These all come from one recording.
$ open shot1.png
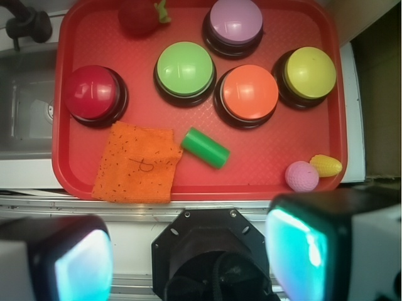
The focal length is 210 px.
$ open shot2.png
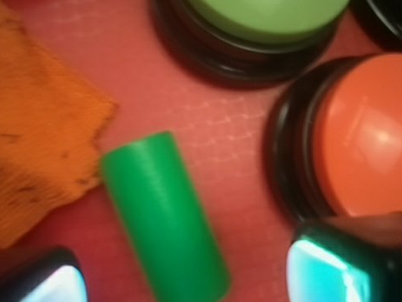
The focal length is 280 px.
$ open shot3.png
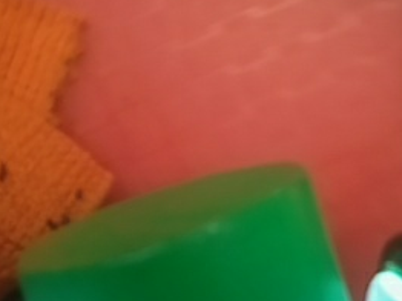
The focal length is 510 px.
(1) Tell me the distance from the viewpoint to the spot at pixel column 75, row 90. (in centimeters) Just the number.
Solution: 9.6
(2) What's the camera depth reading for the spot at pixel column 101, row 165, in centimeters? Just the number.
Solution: 9.7
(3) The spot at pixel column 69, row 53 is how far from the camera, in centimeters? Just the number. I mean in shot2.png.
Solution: 11.6
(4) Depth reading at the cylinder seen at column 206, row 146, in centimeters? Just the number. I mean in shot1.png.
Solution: 26.2
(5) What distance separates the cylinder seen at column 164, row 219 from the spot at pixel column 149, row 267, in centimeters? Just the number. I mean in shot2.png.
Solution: 1.8
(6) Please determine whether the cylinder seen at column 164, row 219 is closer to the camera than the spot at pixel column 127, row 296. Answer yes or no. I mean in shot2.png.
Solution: yes
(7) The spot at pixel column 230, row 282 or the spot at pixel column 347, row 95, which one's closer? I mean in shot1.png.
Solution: spot at pixel column 230, row 282
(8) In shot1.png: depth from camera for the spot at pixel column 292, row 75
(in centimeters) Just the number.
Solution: 25.8
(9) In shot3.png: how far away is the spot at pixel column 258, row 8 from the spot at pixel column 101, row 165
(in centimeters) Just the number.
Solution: 4.3
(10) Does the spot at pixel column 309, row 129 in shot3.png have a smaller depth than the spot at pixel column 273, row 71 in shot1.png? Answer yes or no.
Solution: yes
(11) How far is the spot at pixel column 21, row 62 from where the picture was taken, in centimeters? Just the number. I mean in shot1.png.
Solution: 29.2
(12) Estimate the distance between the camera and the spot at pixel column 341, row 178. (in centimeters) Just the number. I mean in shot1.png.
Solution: 28.0
